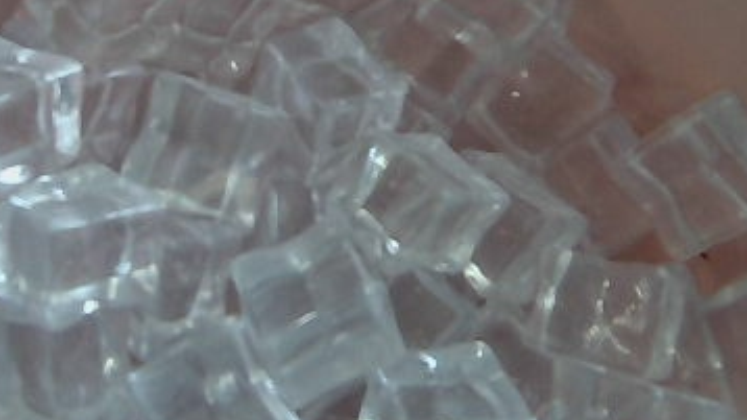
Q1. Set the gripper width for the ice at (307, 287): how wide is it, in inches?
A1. 1.0in

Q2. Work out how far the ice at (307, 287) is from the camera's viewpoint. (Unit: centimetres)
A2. 17.7cm

